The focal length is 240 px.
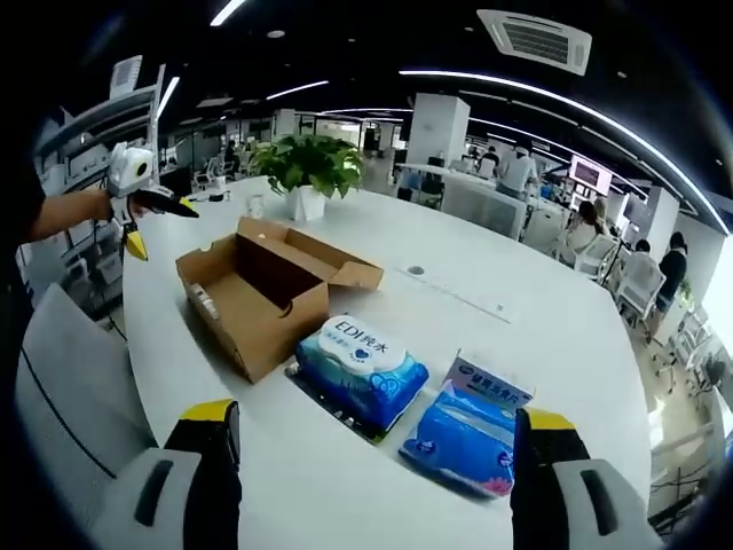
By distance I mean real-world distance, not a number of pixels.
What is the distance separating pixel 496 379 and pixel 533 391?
2.11 inches

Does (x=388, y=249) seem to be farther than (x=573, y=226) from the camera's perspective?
No

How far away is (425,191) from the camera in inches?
164.41

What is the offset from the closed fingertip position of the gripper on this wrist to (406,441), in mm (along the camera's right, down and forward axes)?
(16, 92, 82)

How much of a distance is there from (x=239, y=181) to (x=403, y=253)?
1542 millimetres

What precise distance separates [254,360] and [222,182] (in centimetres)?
159.7

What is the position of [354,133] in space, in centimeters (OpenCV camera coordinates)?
(-64.2, -435.1, 543.2)

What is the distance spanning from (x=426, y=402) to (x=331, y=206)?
85.4 centimetres

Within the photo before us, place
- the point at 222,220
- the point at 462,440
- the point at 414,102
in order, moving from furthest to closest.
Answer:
the point at 414,102 → the point at 222,220 → the point at 462,440

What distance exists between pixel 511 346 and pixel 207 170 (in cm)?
579.2

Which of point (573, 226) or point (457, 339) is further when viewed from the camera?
point (573, 226)

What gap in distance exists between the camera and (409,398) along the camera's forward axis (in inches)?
10.11

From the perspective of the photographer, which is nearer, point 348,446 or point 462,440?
point 462,440

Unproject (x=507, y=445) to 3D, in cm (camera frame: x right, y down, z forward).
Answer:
(12.8, 14.9, 18.0)

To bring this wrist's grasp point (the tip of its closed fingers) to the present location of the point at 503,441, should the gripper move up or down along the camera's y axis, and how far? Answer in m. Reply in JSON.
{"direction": "down", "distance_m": 0.090}

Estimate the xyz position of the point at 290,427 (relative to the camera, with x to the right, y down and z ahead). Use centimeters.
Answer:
(-10.2, 15.4, 23.7)

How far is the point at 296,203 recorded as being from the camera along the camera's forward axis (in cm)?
71.9

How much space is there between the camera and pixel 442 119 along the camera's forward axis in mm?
4264

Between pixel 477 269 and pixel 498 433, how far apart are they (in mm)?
490

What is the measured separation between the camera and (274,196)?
1.041 metres

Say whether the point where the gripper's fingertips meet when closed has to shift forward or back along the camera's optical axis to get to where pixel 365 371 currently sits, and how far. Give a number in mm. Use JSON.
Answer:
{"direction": "forward", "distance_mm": 113}

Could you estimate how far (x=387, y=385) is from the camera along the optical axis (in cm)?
23.8

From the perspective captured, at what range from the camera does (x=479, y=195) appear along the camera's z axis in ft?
3.303

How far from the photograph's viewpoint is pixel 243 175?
14.312 ft

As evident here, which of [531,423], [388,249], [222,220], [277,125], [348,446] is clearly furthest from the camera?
[277,125]

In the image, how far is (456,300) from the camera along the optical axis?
1.583ft

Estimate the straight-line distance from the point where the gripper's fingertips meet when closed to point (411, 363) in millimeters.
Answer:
142
